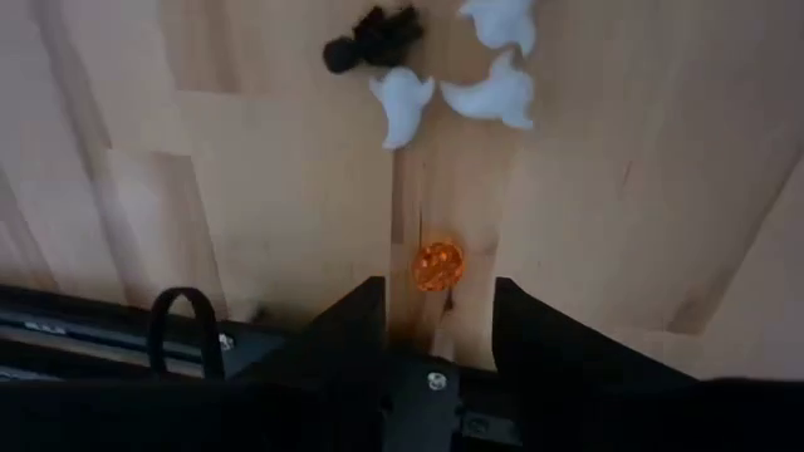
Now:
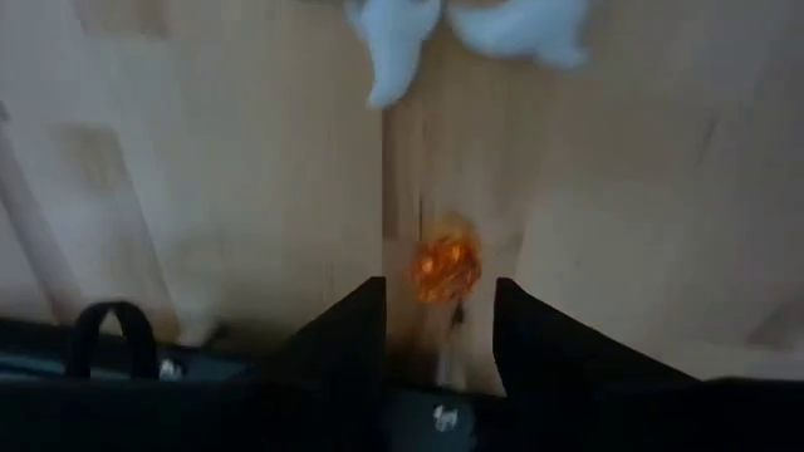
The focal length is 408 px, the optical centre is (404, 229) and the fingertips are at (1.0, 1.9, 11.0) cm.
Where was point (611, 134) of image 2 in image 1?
[557, 174]
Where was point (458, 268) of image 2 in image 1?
[447, 266]
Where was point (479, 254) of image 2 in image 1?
[464, 255]
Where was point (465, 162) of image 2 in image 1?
[454, 190]
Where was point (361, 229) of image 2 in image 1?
[374, 235]
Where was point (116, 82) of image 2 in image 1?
[196, 122]
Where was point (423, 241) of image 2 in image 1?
[422, 245]
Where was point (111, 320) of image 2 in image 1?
[182, 302]
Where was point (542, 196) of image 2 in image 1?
[510, 216]
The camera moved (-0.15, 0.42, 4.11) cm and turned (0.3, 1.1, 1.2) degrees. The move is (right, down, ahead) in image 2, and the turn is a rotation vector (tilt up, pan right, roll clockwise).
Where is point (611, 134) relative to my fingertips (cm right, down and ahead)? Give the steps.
In image 1: (557, 174)
Lens distortion: small
Corrected for the turn = (557, 174) rotated by (-0.3, -1.1, -1.2) degrees = (547, 173)
Parallax in x = 547 - 611 = -64 px
Pixels from centre = 547 - 404 = 143 px
Depth = (focal length * move right - pixels from centre * move ahead) / parallax = (408 * (-0.15) - 143 * 4.11) / (-64) = (-61.2 - 587.73) / (-64) = -648.93 / (-64) = 10.1 cm
Right of the camera = (x - centre x) * depth / focal length = (611 - 404) * 10.1 / 408 = 5.1 cm
Down from the camera = (y - centre y) * depth / focal length = (134 - 229) * 10.1 / 408 = -2.4 cm
From the fingertips = (right, down, depth) - fingertips = (5.1, -2.4, 10.1) - (1.0, 1.9, 11.0) = (4.1, -4.3, -0.9) cm
Between the fingers? no
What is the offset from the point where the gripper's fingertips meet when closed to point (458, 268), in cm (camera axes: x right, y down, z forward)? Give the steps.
In image 1: (447, 266)
Lens distortion: small
Corrected for the turn = (447, 266) rotated by (-0.3, -1.1, -1.2) degrees = (440, 267)
Parallax in x = 440 - 458 = -18 px
Pixels from centre = 440 - 404 = 36 px
Depth = (focal length * move right - pixels from centre * move ahead) / parallax = (408 * (-0.15) - 36 * 4.11) / (-18) = (-61.2 - 147.96) / (-18) = -209.16 / (-18) = 11.6 cm
Right of the camera = (x - centre x) * depth / focal length = (458 - 404) * 11.6 / 408 = 1.5 cm
Down from the camera = (y - centre y) * depth / focal length = (268 - 229) * 11.6 / 408 = 1.1 cm
From the fingertips = (right, down, depth) - fingertips = (1.5, 1.1, 11.6) - (1.0, 1.9, 11.0) = (0.5, -0.8, 0.6) cm
Between the fingers? maybe
